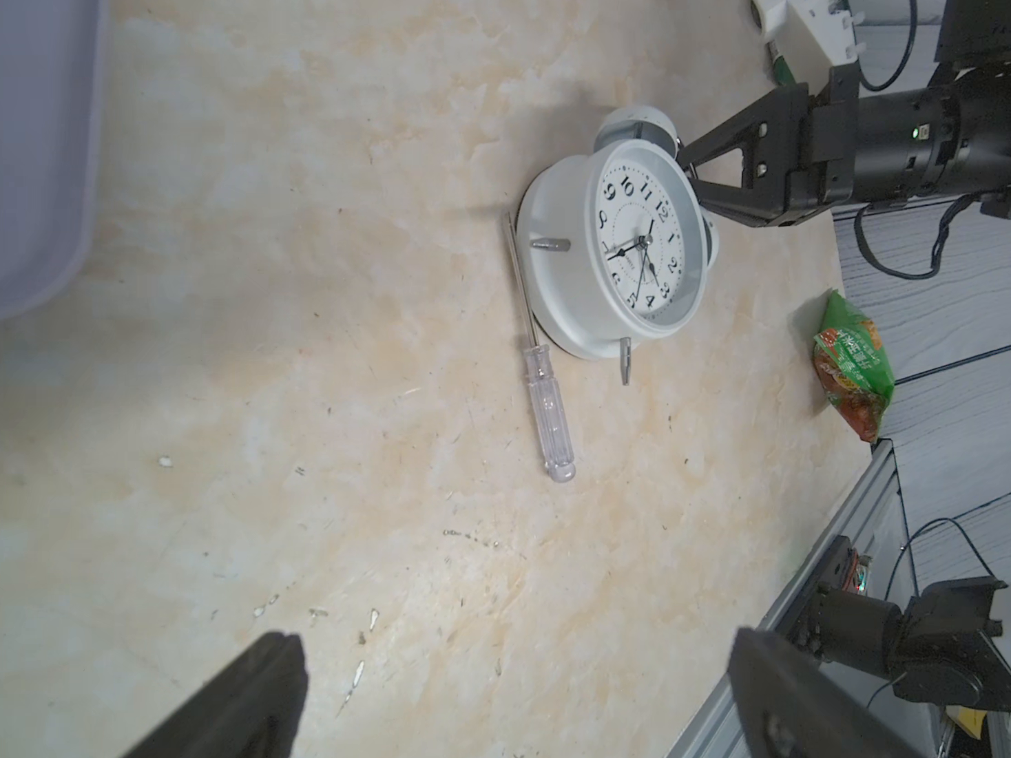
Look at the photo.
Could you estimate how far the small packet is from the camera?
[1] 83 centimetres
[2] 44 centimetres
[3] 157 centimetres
2
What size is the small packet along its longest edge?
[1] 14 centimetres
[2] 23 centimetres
1
